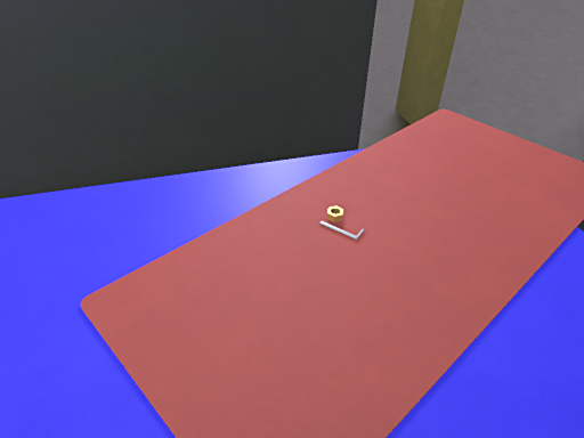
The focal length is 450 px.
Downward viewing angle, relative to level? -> Approximately 39°
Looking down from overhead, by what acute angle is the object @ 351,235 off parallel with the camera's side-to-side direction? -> Approximately 34°
